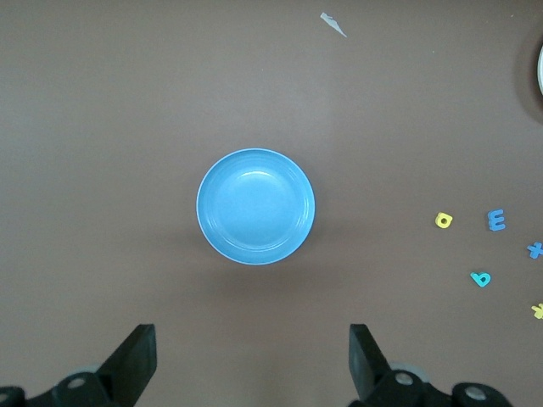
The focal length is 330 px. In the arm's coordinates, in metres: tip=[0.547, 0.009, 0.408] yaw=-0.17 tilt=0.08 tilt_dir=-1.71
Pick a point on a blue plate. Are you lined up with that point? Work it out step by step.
Blue plate: pixel (255, 201)
Spot straight below the gripper: (267, 202)
Gap right in the image: about -0.020 m
Gap up in the image: about 0.003 m
Image right, in the arm's axes = (cos(yaw), sin(yaw)) = (cos(-0.17), sin(-0.17)) = (0.986, -0.169)
Image up, in the arm's axes = (-sin(yaw), cos(yaw)) = (0.169, 0.986)
Move = gap right * image right + gap up * image up = -0.020 * (0.986, -0.169) + 0.003 * (0.169, 0.986) = (-0.019, 0.006) m
Target = tip + move = (0.547, 0.009) + (-0.019, 0.006) = (0.528, 0.015) m
Distance to move = sqrt((-0.019)^2 + 0.006^2) = 0.01992 m
Lined up (within 0.02 m)? 0.01992 < 0.02, so yes
